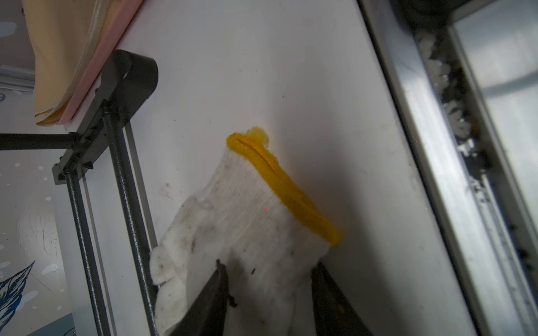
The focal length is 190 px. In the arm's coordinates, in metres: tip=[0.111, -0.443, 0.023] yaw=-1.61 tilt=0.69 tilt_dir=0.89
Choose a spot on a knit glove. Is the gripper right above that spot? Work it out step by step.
Knit glove: at (247, 209)
Spot straight below the gripper: (281, 257)
Error right in the image ≈ -0.015 m
Error up in the image ≈ 0.026 m
Image right, in the arm's axes = (cos(yaw), sin(yaw)) = (cos(-1.61), sin(-1.61)) = (-0.039, -0.999)
Image up, in the arm's axes = (-sin(yaw), cos(yaw)) = (0.999, -0.039)
Move = error right × image right + error up × image up = -0.015 × (-0.039, -0.999) + 0.026 × (0.999, -0.039) = (0.027, 0.014) m
Goal = tip + move = (0.111, -0.443) + (0.027, 0.014) = (0.138, -0.429) m
Length of the move = √(0.027² + 0.014²) = 0.030 m
Lined up (within 0.02 m)? 0.030 ≥ 0.02, so no
